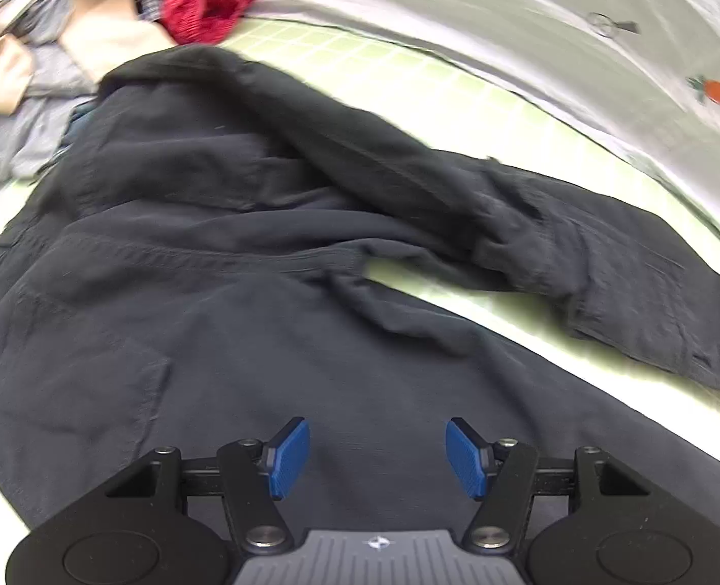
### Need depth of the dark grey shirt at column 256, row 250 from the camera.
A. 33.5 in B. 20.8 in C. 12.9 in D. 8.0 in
D

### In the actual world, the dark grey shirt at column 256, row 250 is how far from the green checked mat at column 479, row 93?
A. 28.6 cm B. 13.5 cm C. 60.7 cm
A

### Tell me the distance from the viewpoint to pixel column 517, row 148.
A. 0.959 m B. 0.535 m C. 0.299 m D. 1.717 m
C

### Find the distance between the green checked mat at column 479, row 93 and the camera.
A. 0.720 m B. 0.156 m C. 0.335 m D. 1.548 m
C

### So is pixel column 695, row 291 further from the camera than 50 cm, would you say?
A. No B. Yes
A

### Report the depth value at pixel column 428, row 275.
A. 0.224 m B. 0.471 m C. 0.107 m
A

